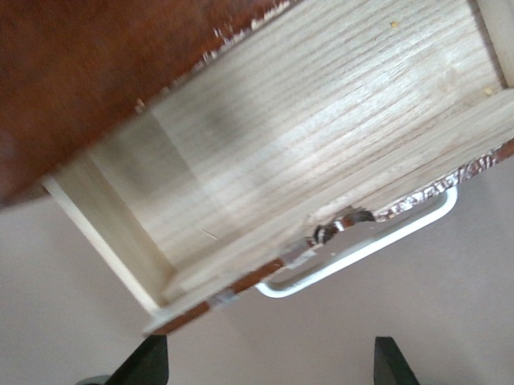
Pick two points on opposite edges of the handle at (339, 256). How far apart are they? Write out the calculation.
Real span ≈ 16.1 cm
Edges: (264, 294), (456, 199)
Span in the image = √((456 - 264)² + (294 - 199)²) = 214 px
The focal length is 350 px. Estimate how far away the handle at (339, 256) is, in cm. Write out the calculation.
Depth = focal length · real span / span in the image = 350 · 16.1 / 214 = 26.3 cm
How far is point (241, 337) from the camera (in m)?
0.466
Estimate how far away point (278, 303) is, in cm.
44.9
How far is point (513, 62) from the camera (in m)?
0.234
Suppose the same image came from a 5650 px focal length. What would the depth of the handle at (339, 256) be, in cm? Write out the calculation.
Depth = focal length · real span / span in the image = 5650 · 16.1 / 214 = 425.1 cm
